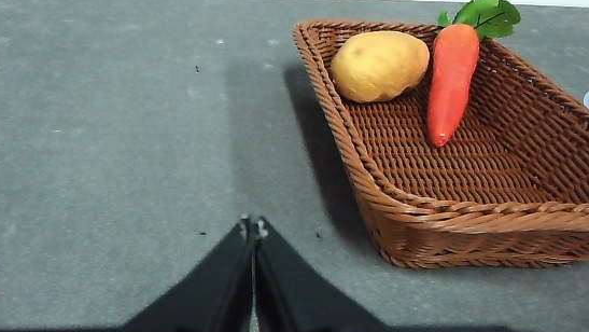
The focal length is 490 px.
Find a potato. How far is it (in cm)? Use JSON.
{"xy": [378, 64], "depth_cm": 41.3}
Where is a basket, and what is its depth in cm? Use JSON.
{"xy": [523, 174], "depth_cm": 37.1}
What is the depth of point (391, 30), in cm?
47.9
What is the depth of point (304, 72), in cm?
52.2
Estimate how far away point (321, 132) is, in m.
0.419
